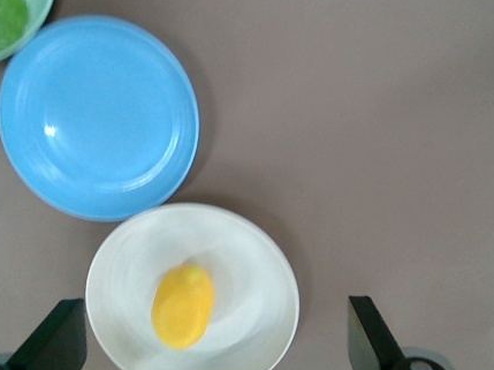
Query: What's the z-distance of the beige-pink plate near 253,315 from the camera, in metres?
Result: Close to 0.48m.
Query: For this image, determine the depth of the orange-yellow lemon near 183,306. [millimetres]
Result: Its depth is about 426mm.
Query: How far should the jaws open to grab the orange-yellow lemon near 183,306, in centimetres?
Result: Roughly 6cm.
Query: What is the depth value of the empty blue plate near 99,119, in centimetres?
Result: 44cm from the camera.
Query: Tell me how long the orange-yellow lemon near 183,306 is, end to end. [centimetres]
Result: Roughly 8cm at its longest.
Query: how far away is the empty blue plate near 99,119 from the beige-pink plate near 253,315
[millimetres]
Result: My estimate is 264mm.
